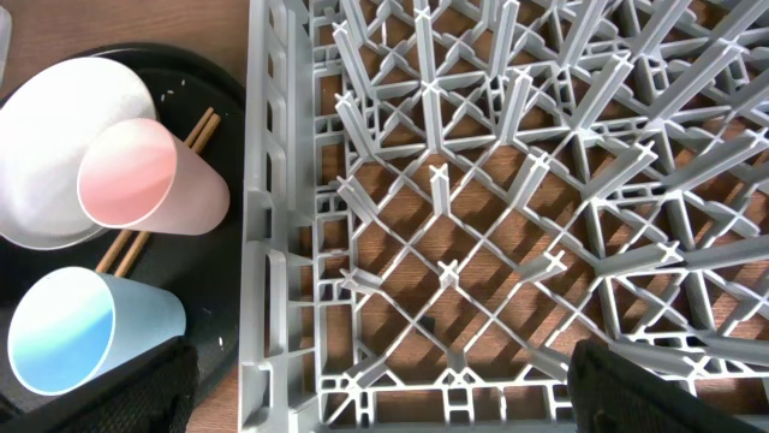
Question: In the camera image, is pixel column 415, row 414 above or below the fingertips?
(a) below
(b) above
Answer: a

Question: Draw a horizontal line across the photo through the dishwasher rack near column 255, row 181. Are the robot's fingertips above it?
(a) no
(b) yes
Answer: a

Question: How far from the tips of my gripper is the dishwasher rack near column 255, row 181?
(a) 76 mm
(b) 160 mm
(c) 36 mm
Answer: b

